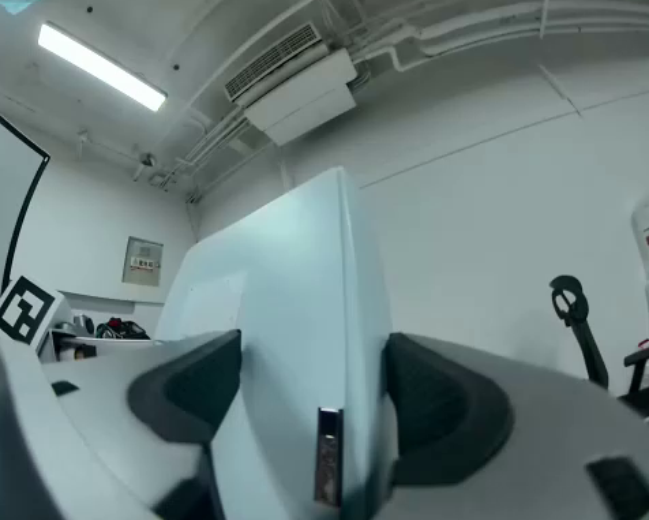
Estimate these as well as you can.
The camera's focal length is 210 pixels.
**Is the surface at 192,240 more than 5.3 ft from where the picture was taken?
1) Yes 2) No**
1)

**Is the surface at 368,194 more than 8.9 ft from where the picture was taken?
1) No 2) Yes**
1)

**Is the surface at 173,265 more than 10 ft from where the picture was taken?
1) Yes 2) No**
2)

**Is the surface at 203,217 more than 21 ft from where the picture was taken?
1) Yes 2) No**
2)

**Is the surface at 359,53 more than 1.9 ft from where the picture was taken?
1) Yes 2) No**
1)

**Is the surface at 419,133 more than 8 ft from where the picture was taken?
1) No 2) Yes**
1)

